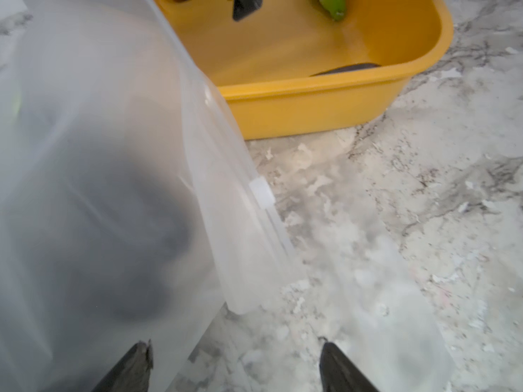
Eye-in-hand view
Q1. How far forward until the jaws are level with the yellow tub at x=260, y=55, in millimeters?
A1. 252 mm

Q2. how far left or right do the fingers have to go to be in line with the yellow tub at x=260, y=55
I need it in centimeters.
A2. right by 3.5 cm

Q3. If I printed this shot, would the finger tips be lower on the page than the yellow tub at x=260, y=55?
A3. yes

